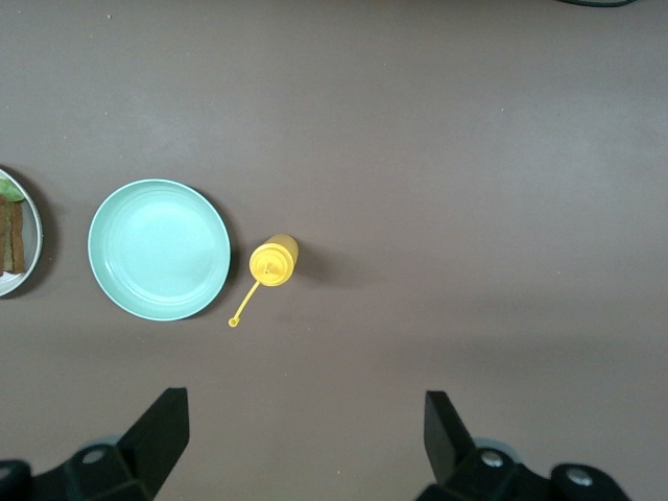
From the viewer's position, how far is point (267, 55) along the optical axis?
21.35 inches

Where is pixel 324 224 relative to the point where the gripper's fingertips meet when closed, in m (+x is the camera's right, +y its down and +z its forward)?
(-0.007, -0.098, 0.409)

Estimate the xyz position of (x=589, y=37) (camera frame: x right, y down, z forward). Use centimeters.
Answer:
(33.7, -28.8, 53.5)

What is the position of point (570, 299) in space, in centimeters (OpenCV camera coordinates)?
(34.1, 6.8, 58.5)

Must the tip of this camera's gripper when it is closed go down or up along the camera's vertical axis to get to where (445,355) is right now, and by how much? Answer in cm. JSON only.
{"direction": "down", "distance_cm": 9.4}

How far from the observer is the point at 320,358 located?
0.60 m

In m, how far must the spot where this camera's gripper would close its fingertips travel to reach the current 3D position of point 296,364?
0.46

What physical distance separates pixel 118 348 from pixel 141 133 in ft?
1.05

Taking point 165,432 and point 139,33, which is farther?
point 139,33

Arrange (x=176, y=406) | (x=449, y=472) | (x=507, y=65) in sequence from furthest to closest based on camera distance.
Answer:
(x=507, y=65) → (x=176, y=406) → (x=449, y=472)

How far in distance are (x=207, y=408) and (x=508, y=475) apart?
60.1 cm

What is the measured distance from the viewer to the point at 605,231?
1.871 ft

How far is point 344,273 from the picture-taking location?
22.91 inches

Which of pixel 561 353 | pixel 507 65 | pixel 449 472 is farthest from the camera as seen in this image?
pixel 561 353

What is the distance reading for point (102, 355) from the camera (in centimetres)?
60.7

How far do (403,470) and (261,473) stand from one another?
0.731 feet

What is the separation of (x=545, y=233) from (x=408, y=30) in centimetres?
33.8

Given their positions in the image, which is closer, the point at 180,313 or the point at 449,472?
the point at 449,472

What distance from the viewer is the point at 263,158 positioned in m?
0.56

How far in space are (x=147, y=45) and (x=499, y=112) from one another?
0.49 metres

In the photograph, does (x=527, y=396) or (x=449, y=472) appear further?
(x=527, y=396)

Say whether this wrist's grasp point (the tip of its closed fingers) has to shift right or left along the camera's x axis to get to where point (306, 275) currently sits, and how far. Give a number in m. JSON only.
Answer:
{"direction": "left", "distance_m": 0.033}

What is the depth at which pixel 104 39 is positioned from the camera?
21.37 inches

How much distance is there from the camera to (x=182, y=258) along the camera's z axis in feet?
1.89

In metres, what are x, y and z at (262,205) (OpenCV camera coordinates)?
(-0.105, -0.066, 0.570)

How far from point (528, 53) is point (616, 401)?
525mm

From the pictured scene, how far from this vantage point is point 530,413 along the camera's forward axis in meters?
0.61
